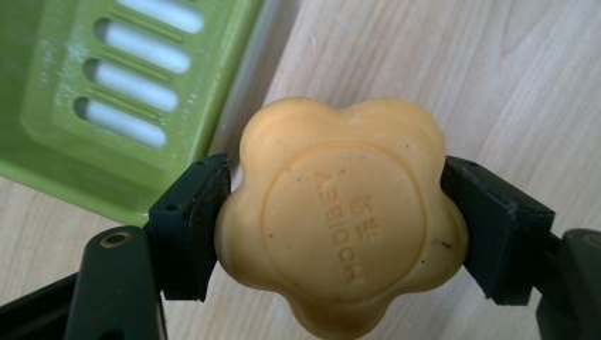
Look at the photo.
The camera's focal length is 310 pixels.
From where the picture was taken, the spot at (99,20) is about 5 inches away.
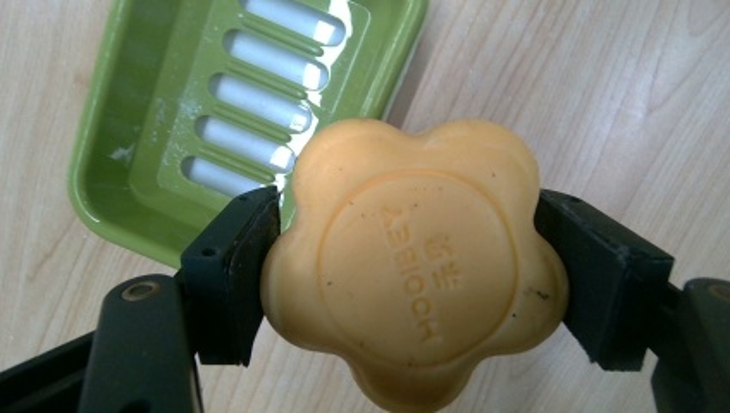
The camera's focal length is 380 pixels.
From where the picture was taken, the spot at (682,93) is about 6 inches away.
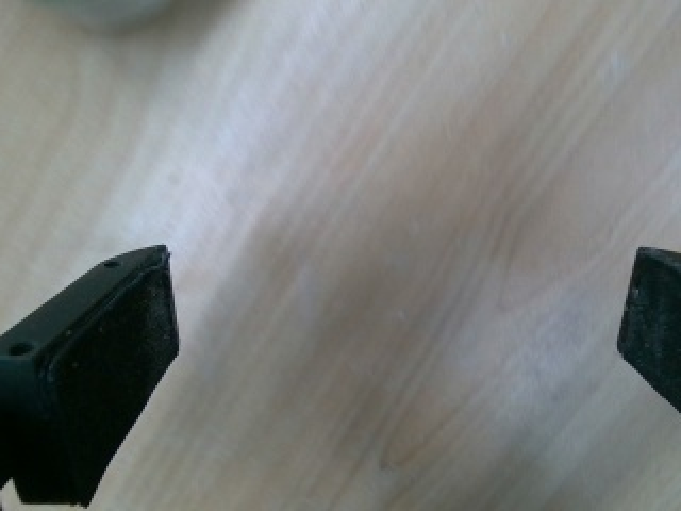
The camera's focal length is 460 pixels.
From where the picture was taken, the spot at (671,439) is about 5 inches away.
